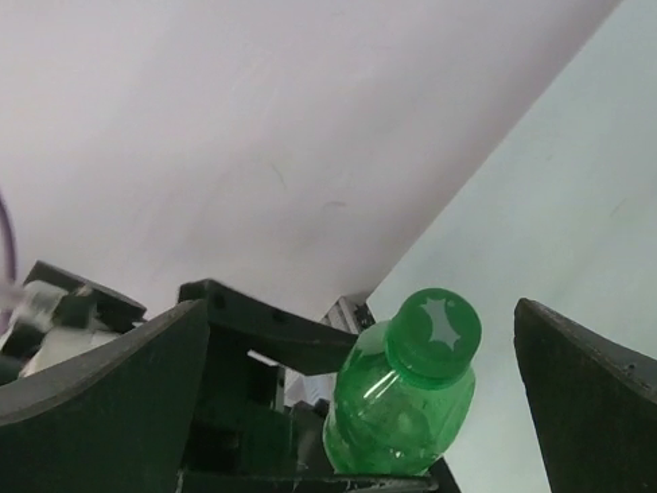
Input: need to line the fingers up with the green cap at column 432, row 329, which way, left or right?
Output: Horizontally, the green cap at column 432, row 329 is offset from the gripper to the right.
